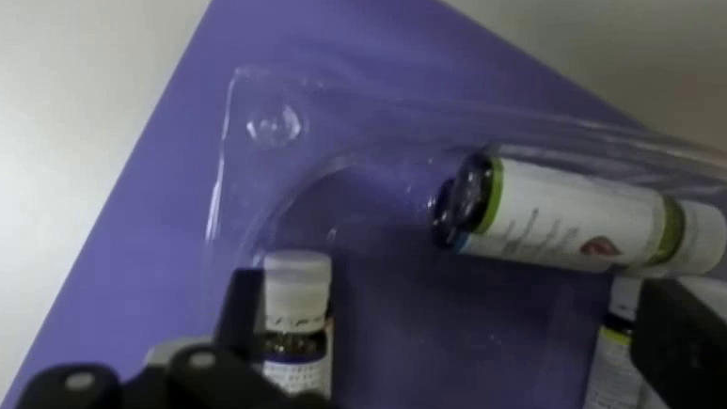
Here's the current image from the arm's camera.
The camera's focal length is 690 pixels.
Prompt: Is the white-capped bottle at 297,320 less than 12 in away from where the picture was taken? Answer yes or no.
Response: Yes.

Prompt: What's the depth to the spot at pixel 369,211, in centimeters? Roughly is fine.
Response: Close to 24 cm.

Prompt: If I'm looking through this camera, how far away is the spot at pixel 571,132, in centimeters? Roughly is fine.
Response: Estimated at 25 cm.

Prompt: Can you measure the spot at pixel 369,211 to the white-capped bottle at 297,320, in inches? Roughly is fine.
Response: It's about 2 in.

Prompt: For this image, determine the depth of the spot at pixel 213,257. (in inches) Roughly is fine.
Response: The camera is 9 in from the spot at pixel 213,257.

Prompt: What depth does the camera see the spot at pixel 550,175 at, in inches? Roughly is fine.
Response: Estimated at 8 in.

